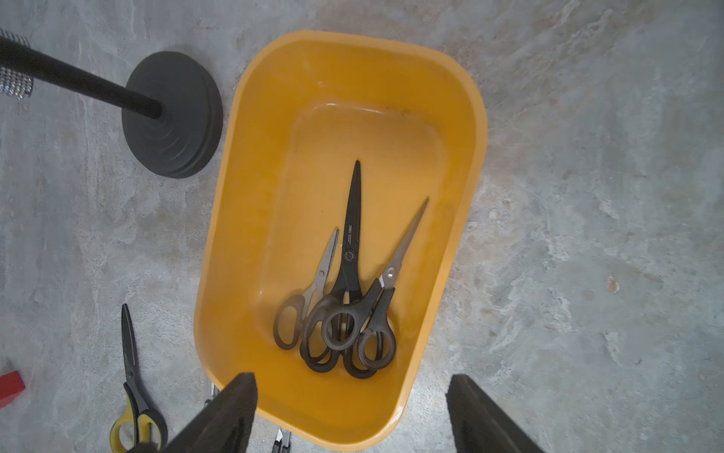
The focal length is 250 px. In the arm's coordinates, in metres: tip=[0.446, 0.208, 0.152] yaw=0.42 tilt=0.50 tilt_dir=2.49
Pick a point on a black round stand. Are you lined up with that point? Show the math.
Black round stand: pixel (169, 99)
Spot straight below the gripper: (389, 300)
Gap right in the image: about -0.212 m
Gap up in the image: about 0.172 m
Image right, in the arm's axes = (cos(yaw), sin(yaw)) = (cos(0.42), sin(0.42)) = (0.913, 0.408)
Image up, in the arm's axes = (-sin(yaw), cos(yaw)) = (-0.408, 0.913)
Move = gap right * image right + gap up * image up = -0.212 * (0.913, 0.408) + 0.172 * (-0.408, 0.913) = (-0.264, 0.071) m
New position = tip + move = (0.446, 0.208) + (-0.264, 0.071) = (0.182, 0.279) m
Length of the move = sqrt((-0.264)^2 + 0.071^2) = 0.273 m
Lined up (within 0.02 m)? 0.273 >= 0.02, so no
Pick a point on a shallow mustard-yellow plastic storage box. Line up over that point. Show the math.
Shallow mustard-yellow plastic storage box: pixel (338, 99)
Spot straight below the gripper: (389, 300)
Gap right in the image: about -0.045 m
Gap up in the image: about 0.159 m
Image right, in the arm's axes = (cos(yaw), sin(yaw)) = (cos(0.42), sin(0.42)) = (0.913, 0.408)
Image up, in the arm's axes = (-sin(yaw), cos(yaw)) = (-0.408, 0.913)
Move = gap right * image right + gap up * image up = -0.045 * (0.913, 0.408) + 0.159 * (-0.408, 0.913) = (-0.106, 0.127) m
New position = tip + move = (0.446, 0.208) + (-0.106, 0.127) = (0.340, 0.335) m
Length of the move = sqrt((-0.106)^2 + 0.127^2) = 0.165 m
Lined up before the move (within 0.02 m)? 0.165 >= 0.02, so no
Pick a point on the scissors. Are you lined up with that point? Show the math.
Scissors: pixel (141, 414)
Spot straight below the gripper: (389, 300)
Gap right in the image: about -0.287 m
Gap up in the image: about -0.147 m
Image right, in the arm's axes = (cos(yaw), sin(yaw)) = (cos(0.42), sin(0.42)) = (0.913, 0.408)
Image up, in the arm's axes = (-sin(yaw), cos(yaw)) = (-0.408, 0.913)
Move = gap right * image right + gap up * image up = -0.287 * (0.913, 0.408) + (-0.147) * (-0.408, 0.913) = (-0.202, -0.251) m
New position = tip + move = (0.446, 0.208) + (-0.202, -0.251) = (0.244, -0.043) m
Length of the move = sqrt((-0.202)^2 + (-0.251)^2) = 0.322 m
Lined up (within 0.02 m)? 0.322 >= 0.02, so no
